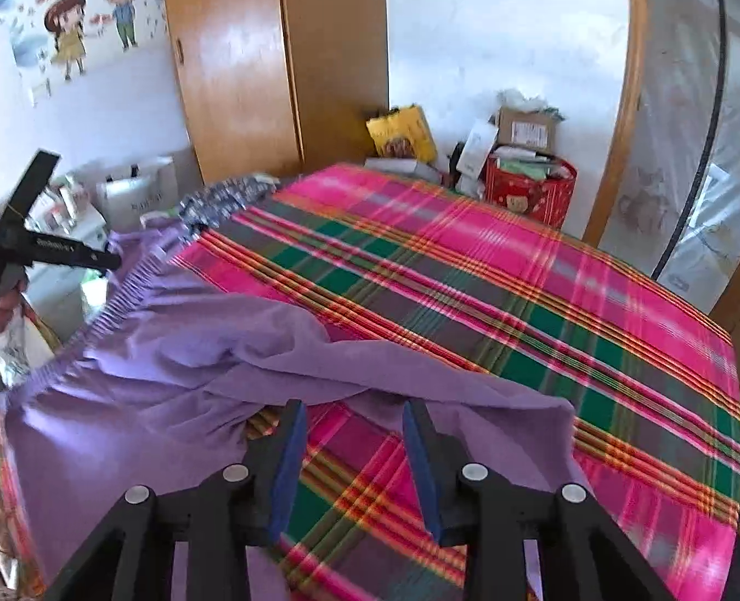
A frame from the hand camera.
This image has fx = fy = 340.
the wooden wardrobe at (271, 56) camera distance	0.827 m
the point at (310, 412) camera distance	0.236 m
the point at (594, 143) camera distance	0.912 m
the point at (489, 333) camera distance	0.293 m
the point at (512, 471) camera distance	0.173 m
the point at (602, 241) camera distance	1.305 m
